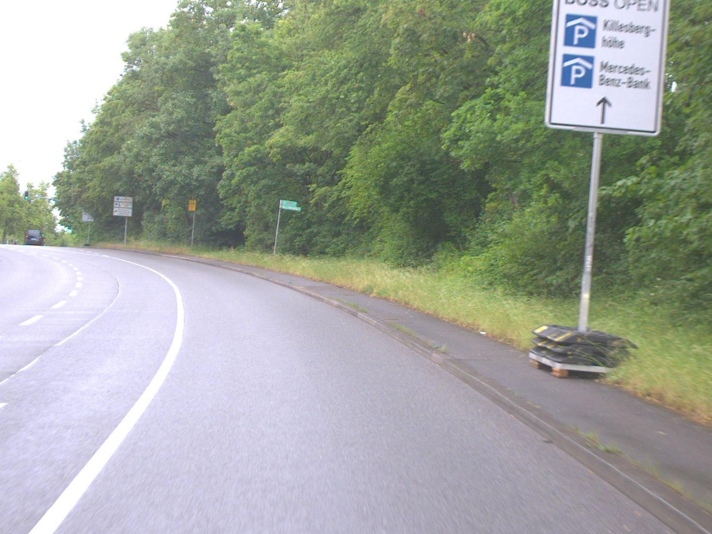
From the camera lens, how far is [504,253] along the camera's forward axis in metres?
39.3

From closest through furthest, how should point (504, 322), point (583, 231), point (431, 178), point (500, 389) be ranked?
point (500, 389) < point (504, 322) < point (583, 231) < point (431, 178)

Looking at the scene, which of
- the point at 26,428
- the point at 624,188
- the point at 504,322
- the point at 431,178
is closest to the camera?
the point at 26,428

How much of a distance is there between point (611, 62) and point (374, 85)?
85.2 ft

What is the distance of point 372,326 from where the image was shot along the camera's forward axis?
26925 millimetres

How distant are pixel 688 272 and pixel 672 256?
1.87 feet

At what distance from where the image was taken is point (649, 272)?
86.5ft

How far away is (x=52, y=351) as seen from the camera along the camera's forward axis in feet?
66.8

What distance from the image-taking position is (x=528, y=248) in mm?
34645

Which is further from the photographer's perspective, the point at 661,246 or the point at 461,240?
the point at 461,240

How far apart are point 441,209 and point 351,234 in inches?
749

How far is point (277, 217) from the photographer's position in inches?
3032

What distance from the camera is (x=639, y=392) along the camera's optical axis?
50.0ft

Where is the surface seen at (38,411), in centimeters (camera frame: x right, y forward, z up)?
(-274, 1374, -123)

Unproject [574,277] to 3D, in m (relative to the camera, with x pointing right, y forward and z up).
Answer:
(4.30, 31.37, -0.21)

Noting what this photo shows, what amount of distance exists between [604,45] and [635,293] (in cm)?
1197

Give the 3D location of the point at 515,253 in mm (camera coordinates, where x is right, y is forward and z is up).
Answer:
(3890, 38915, 337)

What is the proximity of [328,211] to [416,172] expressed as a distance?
24.8 m

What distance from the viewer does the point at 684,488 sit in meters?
8.98

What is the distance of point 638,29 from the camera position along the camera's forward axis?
17261 mm

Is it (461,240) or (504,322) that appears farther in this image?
(461,240)

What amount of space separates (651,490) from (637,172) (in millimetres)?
18853

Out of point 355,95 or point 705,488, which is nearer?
point 705,488
